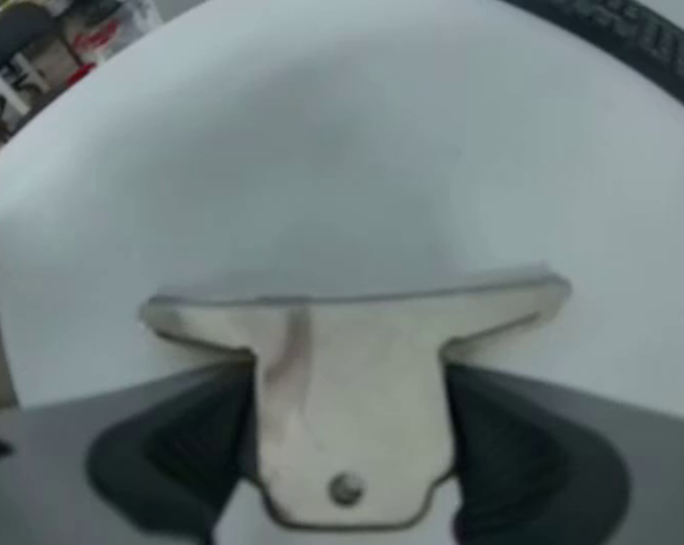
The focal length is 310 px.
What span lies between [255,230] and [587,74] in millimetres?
264

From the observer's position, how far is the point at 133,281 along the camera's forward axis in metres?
0.139

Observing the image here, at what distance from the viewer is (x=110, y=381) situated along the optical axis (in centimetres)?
12.4

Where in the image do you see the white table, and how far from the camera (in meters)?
(357,133), 0.159 meters

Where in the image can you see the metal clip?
[349, 379]

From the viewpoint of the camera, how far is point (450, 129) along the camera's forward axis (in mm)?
156

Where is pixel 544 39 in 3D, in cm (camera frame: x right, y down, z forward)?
(17.1, -18.6, 18.0)

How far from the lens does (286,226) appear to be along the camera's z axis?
14.3 cm

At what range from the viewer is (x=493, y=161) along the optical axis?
0.483 ft

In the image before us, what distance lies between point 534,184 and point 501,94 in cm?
7.1

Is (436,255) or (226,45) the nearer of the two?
(436,255)

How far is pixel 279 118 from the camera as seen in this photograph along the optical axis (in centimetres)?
16.6

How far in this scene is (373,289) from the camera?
0.430ft

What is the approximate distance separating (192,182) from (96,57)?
137.2 centimetres

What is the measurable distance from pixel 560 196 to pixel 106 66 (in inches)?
15.30

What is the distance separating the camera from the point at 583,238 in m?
0.130

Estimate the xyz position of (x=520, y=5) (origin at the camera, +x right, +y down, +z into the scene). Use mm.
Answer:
(168, -241, 193)

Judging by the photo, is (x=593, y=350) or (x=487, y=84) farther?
(x=487, y=84)
